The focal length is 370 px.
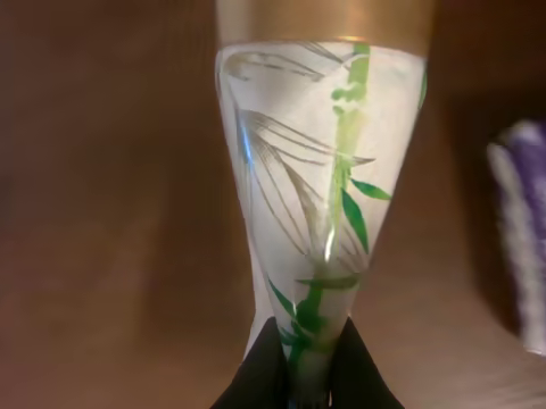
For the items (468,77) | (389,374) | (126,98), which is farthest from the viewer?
(126,98)

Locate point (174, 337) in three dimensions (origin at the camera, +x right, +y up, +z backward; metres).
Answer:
(-0.065, -0.089, -0.252)

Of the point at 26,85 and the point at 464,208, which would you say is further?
the point at 26,85

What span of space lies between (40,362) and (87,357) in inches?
1.30

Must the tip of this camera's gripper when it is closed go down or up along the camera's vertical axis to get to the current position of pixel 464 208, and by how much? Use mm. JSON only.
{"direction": "up", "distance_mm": 32}

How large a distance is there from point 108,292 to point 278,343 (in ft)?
0.72

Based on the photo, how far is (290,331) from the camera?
71 millimetres

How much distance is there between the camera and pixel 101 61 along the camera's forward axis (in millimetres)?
291

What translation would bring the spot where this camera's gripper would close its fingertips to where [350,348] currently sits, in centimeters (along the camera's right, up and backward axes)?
(0.8, 0.5, 2.1)

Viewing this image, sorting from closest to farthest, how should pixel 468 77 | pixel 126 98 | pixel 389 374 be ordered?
pixel 389 374 < pixel 468 77 < pixel 126 98

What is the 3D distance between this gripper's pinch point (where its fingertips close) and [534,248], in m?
0.17

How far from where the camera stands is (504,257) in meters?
0.23

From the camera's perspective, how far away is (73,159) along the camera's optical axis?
0.28 m

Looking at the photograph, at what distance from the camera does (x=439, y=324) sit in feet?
0.75

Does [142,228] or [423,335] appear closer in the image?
[423,335]

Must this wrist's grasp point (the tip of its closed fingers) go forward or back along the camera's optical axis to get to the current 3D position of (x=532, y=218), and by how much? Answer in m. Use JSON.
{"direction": "forward", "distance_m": 0.096}

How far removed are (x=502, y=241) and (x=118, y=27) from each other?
321mm

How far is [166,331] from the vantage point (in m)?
0.25

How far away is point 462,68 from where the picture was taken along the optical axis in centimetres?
25.3

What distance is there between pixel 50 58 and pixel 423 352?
1.137 feet

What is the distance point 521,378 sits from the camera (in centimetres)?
21.8

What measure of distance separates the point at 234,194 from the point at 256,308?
0.08m

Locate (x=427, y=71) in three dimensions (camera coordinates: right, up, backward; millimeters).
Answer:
(111, 96, -256)

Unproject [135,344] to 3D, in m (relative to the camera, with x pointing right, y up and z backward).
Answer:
(-0.091, -0.094, -0.254)

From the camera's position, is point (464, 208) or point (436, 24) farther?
point (436, 24)

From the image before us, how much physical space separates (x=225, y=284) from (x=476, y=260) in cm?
16.7

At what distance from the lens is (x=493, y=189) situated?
9.37 inches
